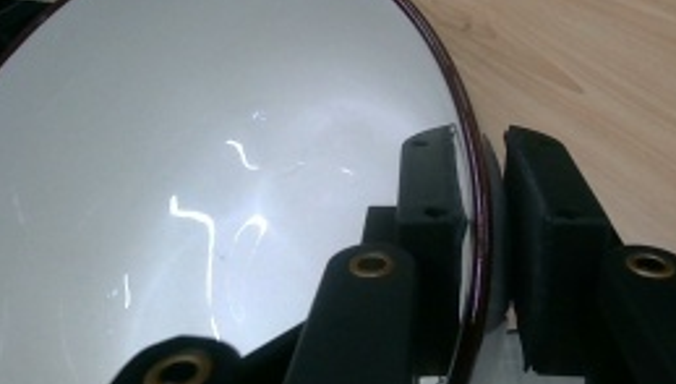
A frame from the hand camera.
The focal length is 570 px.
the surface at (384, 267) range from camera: 71 millimeters
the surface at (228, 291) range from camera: 175 millimeters
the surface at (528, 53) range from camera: 329 millimeters
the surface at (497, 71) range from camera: 329 millimeters
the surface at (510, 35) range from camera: 342 millimeters
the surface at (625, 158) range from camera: 271 millimeters
